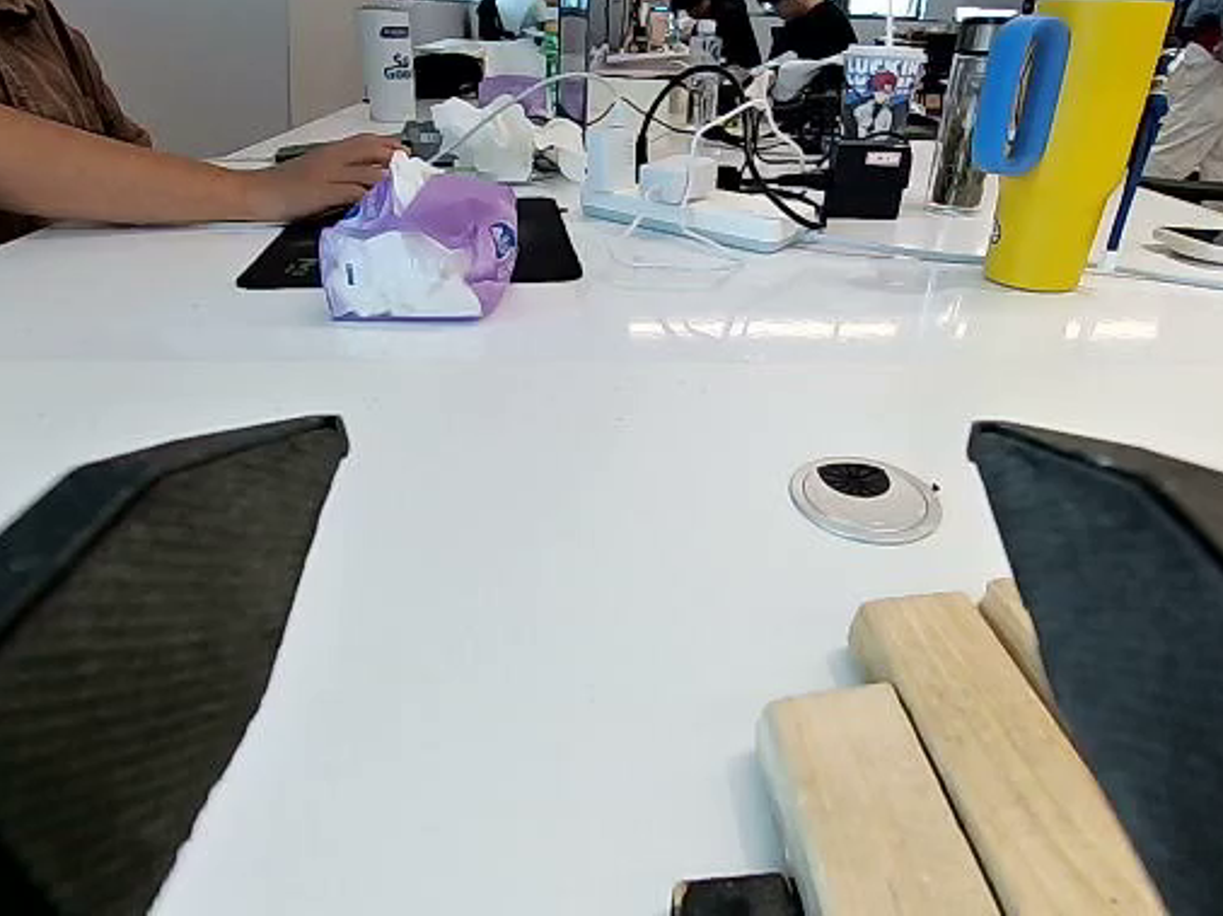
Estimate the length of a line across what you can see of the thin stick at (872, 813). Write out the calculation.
Actual size: about 3.8 cm
Edge pixels: (787, 849), (941, 786)
Size in the image = sqrt((941 - 787)^2 + (849 - 786)^2) = 166 px
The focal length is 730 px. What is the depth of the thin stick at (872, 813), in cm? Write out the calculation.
Distance = focal length * actual size / size in the image = 730 * 3.8 / 166 = 16.7 cm
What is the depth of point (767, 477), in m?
0.316
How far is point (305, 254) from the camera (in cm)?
57.2
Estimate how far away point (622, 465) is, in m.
0.321
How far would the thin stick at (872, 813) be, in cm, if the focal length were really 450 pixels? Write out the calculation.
Distance = focal length * actual size / size in the image = 450 * 3.8 / 166 = 10.3 cm
